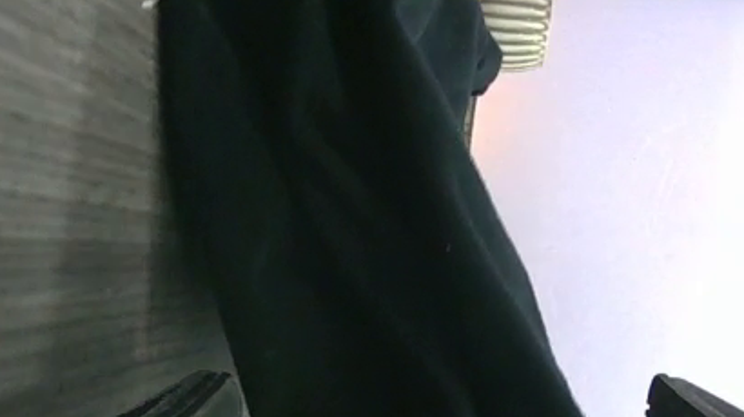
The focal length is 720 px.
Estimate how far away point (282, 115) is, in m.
0.15
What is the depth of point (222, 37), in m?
0.14
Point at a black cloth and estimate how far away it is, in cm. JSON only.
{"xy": [329, 49], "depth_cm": 14.5}
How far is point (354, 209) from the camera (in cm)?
14.8
